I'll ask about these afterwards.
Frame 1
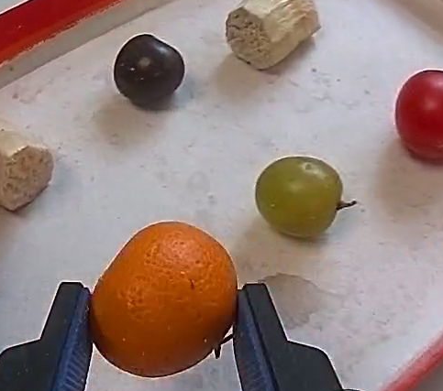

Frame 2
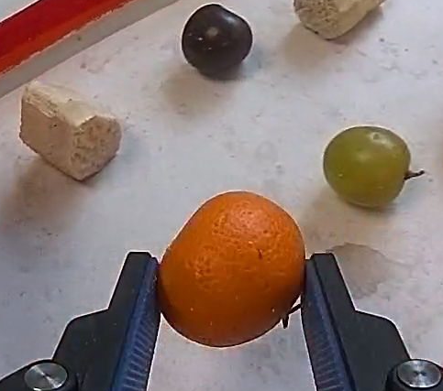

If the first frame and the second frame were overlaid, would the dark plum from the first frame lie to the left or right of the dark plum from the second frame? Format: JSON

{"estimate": "left"}

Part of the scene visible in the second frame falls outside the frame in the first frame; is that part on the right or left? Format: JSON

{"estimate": "left"}

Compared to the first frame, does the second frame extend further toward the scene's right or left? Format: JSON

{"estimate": "left"}

